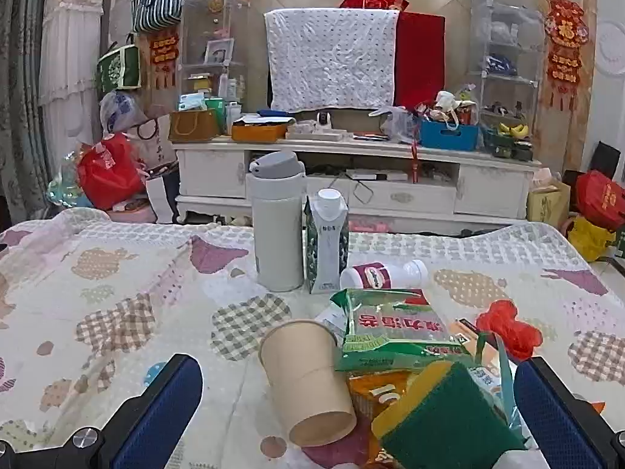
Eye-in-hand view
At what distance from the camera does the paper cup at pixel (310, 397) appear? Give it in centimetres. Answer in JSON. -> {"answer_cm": 25.5}
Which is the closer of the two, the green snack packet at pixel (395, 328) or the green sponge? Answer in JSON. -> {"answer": "green sponge"}
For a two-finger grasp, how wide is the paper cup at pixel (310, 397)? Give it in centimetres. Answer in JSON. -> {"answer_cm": 5.2}
